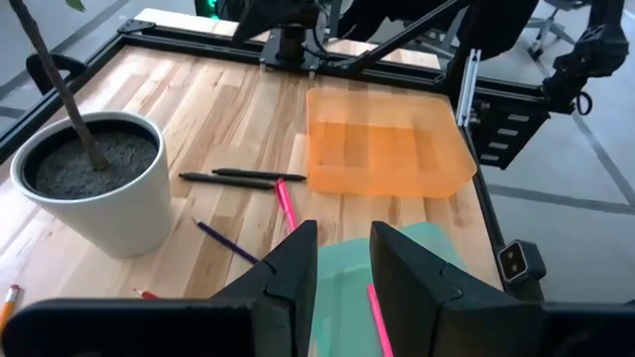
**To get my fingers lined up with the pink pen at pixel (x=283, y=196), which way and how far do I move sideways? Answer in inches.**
Roughly 2.6 in to the left.

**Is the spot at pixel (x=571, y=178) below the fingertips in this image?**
No.

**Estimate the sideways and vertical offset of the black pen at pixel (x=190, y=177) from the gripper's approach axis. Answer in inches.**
To line the gripper up with the black pen at pixel (x=190, y=177) in its own frame, it should move 8.1 in to the left and 4.1 in down.

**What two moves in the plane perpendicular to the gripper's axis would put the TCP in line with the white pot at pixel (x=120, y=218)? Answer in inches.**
It's 8.4 in to the left and 3.6 in down.

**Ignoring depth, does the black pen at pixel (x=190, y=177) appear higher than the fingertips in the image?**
Yes.

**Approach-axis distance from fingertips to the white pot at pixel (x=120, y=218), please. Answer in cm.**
Around 19.4 cm forward.

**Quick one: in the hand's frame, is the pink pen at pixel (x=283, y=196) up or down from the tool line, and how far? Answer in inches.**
For the arm to point straight at the pink pen at pixel (x=283, y=196), its up/down shift in the gripper frame is 5.1 in down.

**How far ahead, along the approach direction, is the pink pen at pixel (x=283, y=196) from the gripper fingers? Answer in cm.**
Roughly 34.3 cm ahead of the tips.

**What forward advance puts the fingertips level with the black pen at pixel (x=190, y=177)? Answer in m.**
Approximately 0.360 m.

